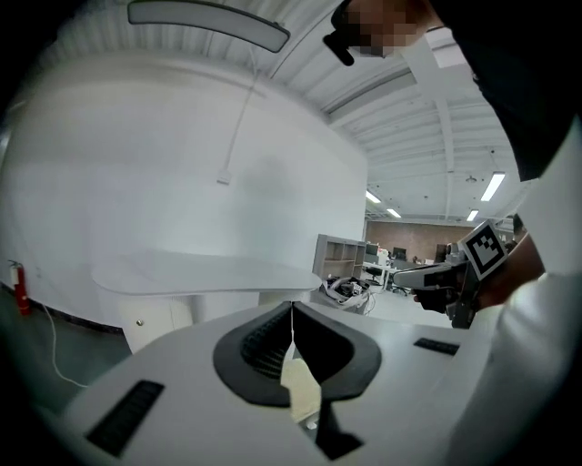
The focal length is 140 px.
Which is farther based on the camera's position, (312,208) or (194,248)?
(312,208)

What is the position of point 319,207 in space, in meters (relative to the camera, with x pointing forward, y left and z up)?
(1.377, -0.288, 0.258)

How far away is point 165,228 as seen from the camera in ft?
2.279

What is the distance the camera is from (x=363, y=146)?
1775 millimetres

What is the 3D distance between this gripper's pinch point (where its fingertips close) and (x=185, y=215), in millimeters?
969

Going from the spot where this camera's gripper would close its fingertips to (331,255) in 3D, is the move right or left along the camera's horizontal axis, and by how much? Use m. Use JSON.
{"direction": "right", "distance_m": 0.445}

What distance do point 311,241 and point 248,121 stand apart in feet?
3.987

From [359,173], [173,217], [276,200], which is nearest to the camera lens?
[173,217]

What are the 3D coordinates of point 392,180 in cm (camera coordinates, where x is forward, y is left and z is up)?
(240.0, -211.2, 110.1)

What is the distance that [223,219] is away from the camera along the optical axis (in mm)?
900

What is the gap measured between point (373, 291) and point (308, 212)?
40.87 inches

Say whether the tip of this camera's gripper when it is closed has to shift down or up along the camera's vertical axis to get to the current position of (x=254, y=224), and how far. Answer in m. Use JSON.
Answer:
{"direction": "up", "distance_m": 0.120}

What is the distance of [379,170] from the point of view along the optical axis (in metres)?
2.233

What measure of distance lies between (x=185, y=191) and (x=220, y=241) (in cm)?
41.1

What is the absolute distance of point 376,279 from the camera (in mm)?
3242

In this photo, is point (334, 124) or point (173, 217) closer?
point (173, 217)

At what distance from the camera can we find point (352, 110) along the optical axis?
1094 mm

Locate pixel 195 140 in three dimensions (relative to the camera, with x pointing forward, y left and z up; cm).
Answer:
(72.7, 65.8, 63.8)

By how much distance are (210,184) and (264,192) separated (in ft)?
1.313

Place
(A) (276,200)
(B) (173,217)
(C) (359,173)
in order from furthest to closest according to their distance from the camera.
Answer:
1. (C) (359,173)
2. (A) (276,200)
3. (B) (173,217)

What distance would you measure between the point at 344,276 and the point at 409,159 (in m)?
2.134

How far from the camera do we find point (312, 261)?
1390 mm

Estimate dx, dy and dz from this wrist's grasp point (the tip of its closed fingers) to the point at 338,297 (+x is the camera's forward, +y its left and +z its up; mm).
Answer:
(1035, -420, -529)

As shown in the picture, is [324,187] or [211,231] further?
[324,187]

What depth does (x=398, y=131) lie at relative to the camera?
1.258 m

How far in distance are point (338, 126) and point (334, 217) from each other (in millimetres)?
1116

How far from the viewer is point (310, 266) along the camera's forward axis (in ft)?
4.541
